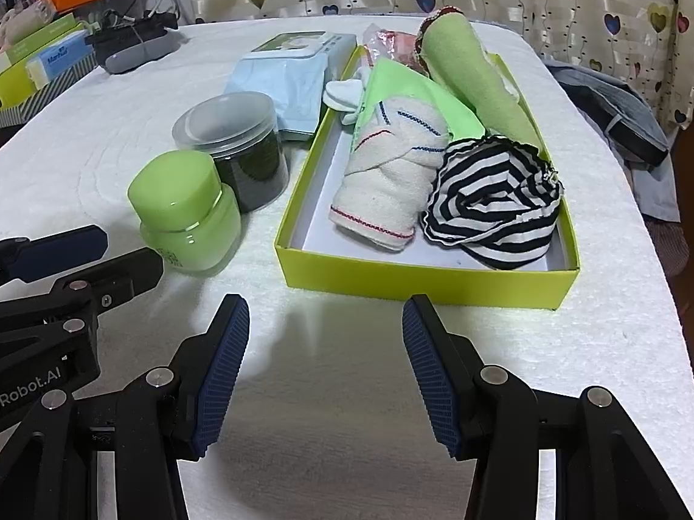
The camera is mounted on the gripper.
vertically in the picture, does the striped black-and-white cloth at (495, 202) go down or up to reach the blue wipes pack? Up
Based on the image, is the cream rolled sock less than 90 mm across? Yes
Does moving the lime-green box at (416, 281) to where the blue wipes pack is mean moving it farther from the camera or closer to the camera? Farther
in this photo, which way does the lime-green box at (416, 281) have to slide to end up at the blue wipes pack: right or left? Left
